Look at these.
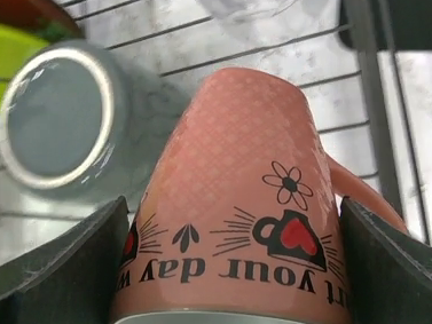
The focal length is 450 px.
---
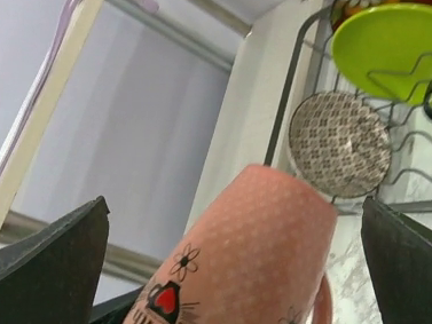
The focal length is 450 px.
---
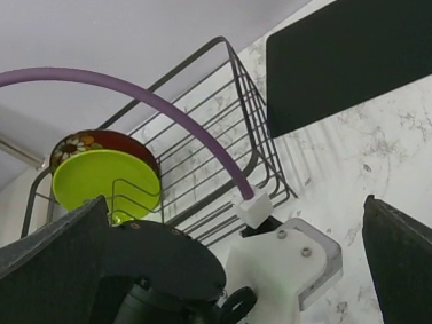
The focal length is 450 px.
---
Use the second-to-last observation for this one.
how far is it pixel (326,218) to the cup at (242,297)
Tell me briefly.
Close to 50 millimeters.
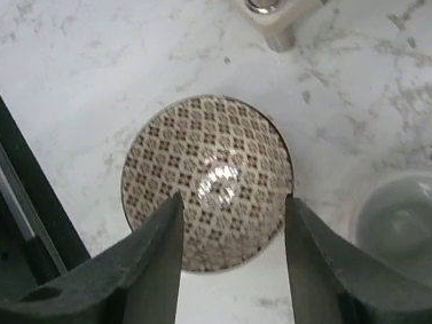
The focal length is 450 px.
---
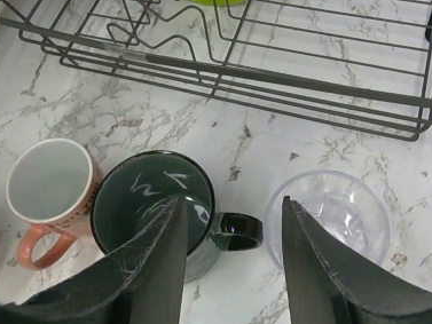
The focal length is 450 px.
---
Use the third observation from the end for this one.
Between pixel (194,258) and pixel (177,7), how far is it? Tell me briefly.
Looks like 565 millimeters.
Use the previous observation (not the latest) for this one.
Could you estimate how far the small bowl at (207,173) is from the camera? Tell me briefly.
About 308 millimeters from the camera.
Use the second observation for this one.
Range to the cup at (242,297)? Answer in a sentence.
The cup at (242,297) sits about 165 millimeters away.
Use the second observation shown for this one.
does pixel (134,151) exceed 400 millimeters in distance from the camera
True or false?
true
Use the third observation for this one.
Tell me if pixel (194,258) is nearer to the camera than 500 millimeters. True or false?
true
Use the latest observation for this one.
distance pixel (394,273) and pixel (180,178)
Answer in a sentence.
I'd say 191 millimeters.
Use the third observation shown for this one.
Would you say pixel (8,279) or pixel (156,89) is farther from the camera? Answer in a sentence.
Pixel (156,89) is farther.
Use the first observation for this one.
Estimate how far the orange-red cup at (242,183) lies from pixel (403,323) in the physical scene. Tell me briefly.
roughly 50 millimeters
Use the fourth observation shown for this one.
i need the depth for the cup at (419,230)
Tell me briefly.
Close to 302 millimeters.
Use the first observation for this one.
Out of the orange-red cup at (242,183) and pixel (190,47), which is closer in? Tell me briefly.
The orange-red cup at (242,183), I think.
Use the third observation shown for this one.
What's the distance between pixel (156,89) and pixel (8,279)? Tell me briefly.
Somewhere around 681 millimeters.
